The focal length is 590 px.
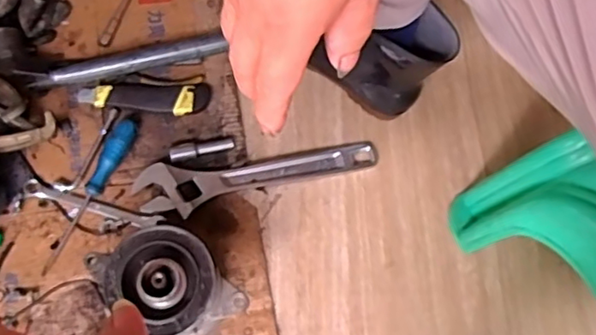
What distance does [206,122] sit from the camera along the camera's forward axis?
2.416ft

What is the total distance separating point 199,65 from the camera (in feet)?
2.467

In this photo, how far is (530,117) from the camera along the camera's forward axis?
786 mm

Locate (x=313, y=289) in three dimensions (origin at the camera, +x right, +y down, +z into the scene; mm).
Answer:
(16, 137, 692)

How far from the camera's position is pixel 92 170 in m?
0.695

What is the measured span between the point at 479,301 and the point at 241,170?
0.307m

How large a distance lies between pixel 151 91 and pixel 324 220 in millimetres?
267

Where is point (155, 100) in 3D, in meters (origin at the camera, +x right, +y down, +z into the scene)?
(-0.178, -0.083, 0.724)

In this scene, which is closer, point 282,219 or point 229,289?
point 229,289

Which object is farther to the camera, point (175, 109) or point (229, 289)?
point (175, 109)

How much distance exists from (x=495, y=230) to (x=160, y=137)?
0.394 m

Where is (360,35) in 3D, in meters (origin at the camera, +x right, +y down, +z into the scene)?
(0.032, -0.068, 0.306)

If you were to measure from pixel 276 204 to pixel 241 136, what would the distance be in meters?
0.095

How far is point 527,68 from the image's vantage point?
17.73 inches

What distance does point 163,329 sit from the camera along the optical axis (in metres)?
0.500

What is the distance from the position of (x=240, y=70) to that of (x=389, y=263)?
0.439 m

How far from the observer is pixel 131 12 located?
78.2cm

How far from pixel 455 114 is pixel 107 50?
1.512 feet

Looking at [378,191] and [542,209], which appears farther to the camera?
[378,191]

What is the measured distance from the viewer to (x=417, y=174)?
2.473 feet

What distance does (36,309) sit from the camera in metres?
0.640
